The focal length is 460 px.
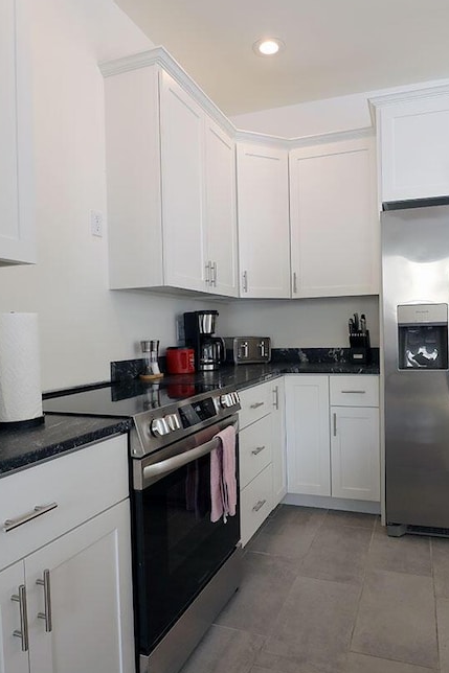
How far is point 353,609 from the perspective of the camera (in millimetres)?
1890

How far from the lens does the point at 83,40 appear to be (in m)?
2.22

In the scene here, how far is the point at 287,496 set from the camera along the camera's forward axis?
10.0ft

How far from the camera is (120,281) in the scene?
2.33m

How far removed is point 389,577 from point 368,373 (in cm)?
110

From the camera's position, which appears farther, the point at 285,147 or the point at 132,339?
the point at 285,147

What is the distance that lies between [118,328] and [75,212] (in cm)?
61

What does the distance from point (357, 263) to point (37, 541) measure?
8.38 ft

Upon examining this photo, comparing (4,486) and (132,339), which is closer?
(4,486)

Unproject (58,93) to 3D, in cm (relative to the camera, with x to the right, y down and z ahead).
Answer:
(-71, -105, 205)

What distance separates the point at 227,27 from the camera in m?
2.58

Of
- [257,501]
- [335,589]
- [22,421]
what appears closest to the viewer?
[22,421]

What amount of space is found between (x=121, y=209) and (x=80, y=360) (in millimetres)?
771

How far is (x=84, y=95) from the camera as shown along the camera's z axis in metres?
2.21

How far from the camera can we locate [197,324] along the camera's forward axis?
291 cm

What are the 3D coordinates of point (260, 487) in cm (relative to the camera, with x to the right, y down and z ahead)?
(20, 82, 247)

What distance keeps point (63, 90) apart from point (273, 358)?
2.21 metres

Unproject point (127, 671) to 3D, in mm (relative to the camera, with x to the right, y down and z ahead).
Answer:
(-280, 975, 1345)

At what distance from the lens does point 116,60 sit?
2.28m

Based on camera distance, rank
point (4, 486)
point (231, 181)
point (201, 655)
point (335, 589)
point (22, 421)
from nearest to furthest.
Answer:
1. point (4, 486)
2. point (22, 421)
3. point (201, 655)
4. point (335, 589)
5. point (231, 181)

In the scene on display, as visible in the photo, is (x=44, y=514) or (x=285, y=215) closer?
(x=44, y=514)

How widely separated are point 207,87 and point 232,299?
148 centimetres

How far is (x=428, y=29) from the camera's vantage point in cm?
258
